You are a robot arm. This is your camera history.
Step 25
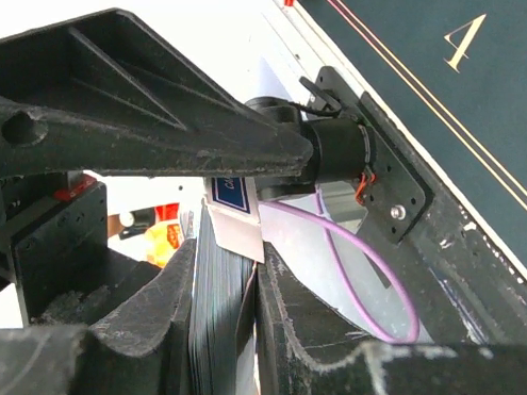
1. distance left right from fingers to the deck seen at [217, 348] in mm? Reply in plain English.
About 2 mm to the left.
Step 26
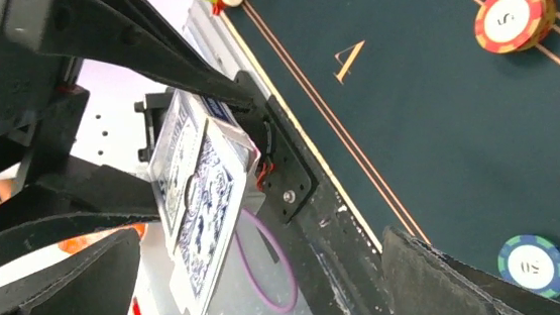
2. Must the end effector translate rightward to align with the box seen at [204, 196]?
no
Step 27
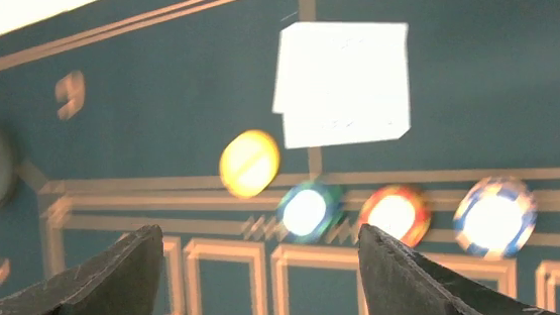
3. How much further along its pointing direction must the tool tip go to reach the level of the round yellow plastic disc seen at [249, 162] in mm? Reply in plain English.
About 176 mm, forward only.
